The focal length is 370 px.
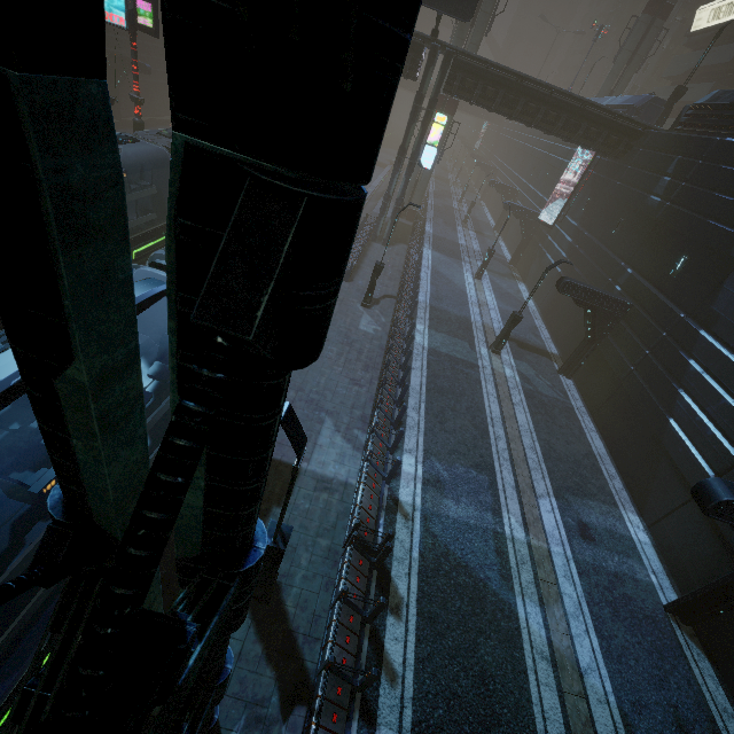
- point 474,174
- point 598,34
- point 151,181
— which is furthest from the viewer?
point 474,174

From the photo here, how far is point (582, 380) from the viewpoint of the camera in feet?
65.2

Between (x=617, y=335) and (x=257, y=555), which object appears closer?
(x=257, y=555)

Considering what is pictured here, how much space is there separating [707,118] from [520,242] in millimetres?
16338

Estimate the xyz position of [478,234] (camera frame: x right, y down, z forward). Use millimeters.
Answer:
(12416, -14708, 40750)

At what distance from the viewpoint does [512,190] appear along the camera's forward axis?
138ft

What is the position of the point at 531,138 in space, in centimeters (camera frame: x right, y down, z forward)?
(2000, -2780, 4459)

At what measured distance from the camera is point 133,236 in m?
14.2

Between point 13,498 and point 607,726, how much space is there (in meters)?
12.4

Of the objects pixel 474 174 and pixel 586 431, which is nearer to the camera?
pixel 586 431

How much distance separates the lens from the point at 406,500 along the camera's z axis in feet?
36.7

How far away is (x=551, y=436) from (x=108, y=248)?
17.4 m

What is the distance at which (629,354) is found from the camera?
16828mm

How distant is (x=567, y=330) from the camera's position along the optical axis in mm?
22938

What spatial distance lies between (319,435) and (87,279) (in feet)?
36.3

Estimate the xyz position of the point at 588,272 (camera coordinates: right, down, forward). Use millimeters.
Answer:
(13530, -5769, 22375)

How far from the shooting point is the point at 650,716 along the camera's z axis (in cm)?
862

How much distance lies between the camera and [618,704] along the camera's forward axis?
861cm

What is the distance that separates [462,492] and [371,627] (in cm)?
518

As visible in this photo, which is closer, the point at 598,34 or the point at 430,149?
the point at 430,149

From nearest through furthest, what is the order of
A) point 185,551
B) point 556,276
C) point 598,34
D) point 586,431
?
point 185,551 → point 586,431 → point 556,276 → point 598,34

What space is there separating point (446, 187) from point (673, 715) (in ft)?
206

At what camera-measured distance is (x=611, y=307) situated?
17.9 meters
